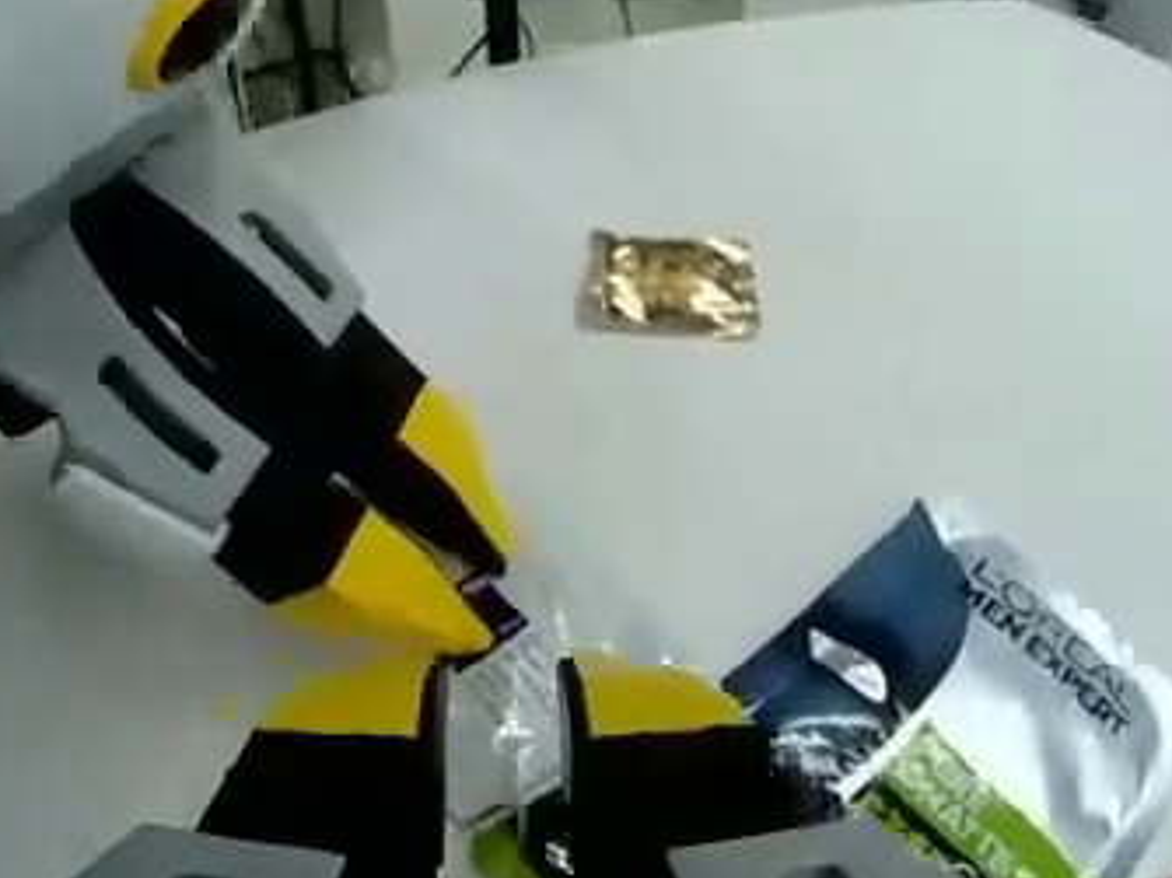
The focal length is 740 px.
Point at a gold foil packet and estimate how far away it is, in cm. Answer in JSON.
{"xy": [652, 285], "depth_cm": 27.4}
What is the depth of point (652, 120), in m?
0.399
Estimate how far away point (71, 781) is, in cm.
13.2
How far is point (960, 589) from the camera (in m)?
0.160
